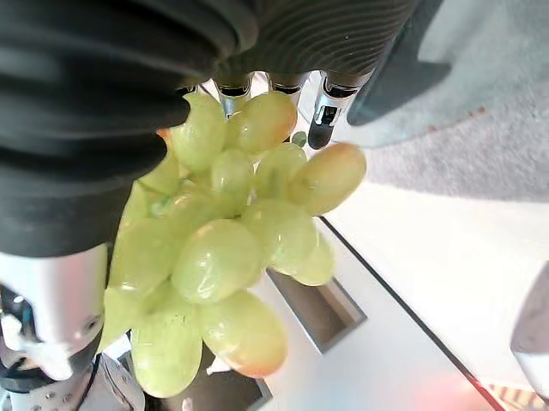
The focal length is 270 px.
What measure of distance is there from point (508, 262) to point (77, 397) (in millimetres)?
1182

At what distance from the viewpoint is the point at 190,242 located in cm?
8.6

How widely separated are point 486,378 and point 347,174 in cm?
164.0

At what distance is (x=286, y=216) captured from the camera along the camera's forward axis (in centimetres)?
9.0

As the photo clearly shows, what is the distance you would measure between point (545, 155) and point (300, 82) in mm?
904

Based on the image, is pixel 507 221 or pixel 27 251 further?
pixel 507 221

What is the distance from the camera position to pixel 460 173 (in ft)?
2.907

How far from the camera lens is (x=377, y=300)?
56.71 inches

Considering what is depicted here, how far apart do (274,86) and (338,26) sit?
0.072 metres

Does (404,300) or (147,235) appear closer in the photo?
(147,235)

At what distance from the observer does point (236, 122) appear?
0.105m

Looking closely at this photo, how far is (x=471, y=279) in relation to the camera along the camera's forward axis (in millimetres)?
1040

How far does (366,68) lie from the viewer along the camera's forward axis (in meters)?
0.102

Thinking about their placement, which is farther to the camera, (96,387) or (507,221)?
(507,221)

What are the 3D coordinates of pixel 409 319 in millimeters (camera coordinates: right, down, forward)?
(762, 524, 1402)

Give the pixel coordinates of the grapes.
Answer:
(224, 247)

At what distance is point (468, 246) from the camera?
0.982 meters

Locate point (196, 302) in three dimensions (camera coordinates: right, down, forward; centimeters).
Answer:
(-2.0, 2.5, 8.1)
